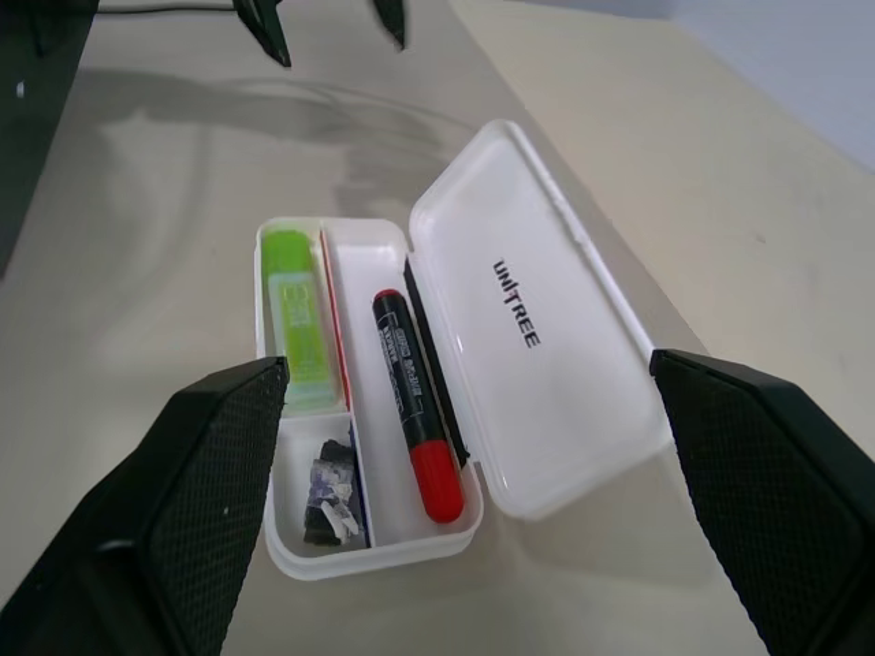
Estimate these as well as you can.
The width across the red marker at (435, 472) works out to 2 centimeters.
The segment joining the red marker at (435, 472) and the lime highlighter at (287, 258) has a length of 14 centimeters.
